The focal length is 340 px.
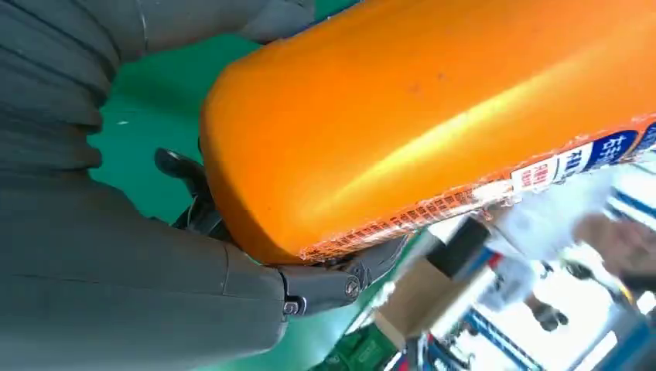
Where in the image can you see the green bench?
(155, 100)

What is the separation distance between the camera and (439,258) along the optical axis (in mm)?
1043

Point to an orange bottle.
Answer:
(432, 116)

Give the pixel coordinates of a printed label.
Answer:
(579, 158)
